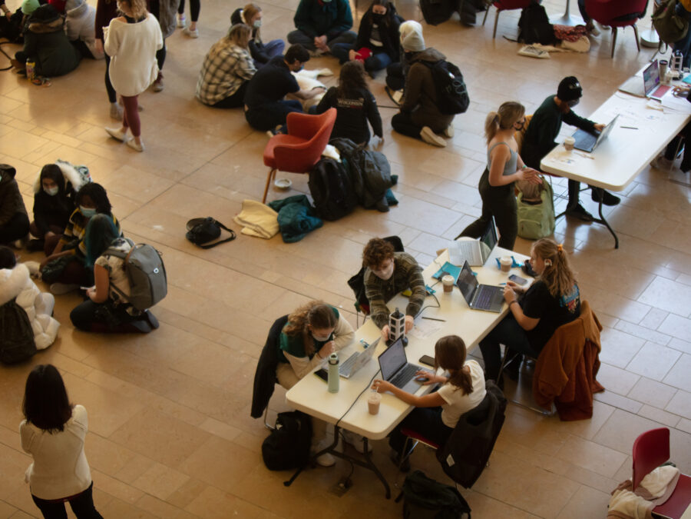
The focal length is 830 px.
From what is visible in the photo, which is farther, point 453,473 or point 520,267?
point 520,267

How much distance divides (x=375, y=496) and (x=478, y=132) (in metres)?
4.78

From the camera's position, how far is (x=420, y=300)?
17.5ft

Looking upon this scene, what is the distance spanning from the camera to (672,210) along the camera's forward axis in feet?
25.2

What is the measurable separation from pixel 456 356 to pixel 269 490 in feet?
4.85

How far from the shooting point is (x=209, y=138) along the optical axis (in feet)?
28.5

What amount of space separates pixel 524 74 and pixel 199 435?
20.6ft

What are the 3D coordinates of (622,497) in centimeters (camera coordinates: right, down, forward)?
(154, 132, 460)

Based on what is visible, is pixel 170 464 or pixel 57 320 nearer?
pixel 170 464

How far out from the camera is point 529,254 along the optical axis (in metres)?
7.07

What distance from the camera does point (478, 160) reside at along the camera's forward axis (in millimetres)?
8336

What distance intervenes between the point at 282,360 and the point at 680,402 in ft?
9.16

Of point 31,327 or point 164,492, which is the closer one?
point 164,492

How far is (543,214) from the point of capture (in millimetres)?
7098

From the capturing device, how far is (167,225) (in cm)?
741

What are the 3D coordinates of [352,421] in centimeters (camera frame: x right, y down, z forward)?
(4, 90, 462)

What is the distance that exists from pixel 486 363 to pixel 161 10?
19.7 ft

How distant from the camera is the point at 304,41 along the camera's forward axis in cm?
1020

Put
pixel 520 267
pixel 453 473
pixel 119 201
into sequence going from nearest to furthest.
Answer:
pixel 453 473 < pixel 520 267 < pixel 119 201

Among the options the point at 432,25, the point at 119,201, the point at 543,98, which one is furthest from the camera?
the point at 432,25

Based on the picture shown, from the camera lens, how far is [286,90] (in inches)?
336

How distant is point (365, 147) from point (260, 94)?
1253 mm

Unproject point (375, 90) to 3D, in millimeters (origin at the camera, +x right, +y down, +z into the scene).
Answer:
(342, -1953, 9570)
